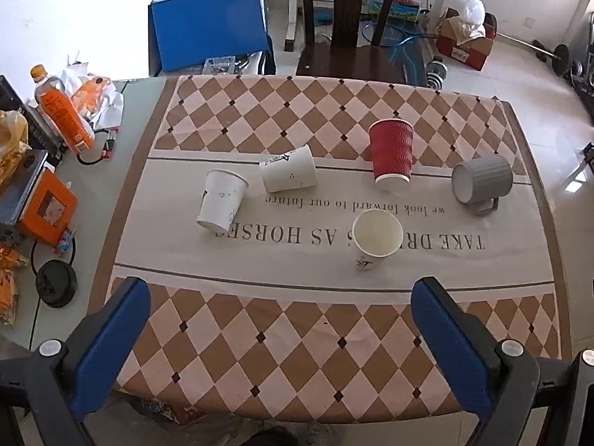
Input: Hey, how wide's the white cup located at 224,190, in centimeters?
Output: roughly 6.3 centimeters
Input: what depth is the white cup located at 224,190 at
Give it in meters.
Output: roughly 0.523 meters
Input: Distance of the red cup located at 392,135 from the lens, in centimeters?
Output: roughly 55.7 centimeters
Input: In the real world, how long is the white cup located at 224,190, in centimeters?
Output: roughly 9.9 centimeters
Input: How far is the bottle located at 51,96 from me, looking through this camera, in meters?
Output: roughly 0.505 meters
